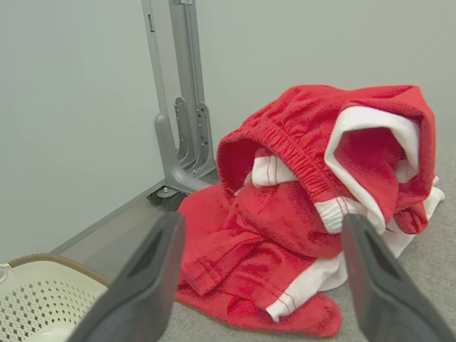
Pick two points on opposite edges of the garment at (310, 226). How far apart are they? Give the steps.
Actual span ≈ 17.1 cm
Opposite edges: (307, 333), (314, 85)
Span in pixels = sqrt((314 - 307)^2 + (333 - 85)^2) = 248 px
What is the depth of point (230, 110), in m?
0.99
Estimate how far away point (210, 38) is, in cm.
92.3
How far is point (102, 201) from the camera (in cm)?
84.5
